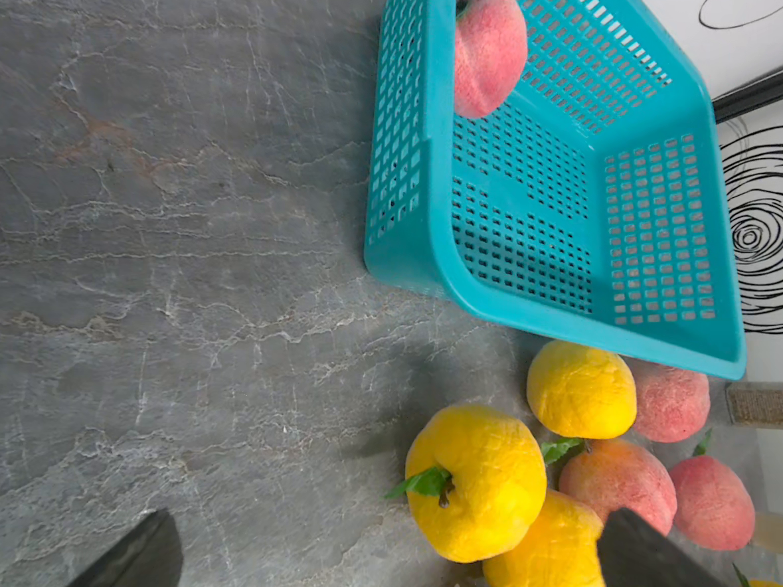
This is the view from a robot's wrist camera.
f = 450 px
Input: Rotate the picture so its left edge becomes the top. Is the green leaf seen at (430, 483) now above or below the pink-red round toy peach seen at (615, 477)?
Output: Above
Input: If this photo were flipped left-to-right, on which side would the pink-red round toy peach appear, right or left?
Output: Left
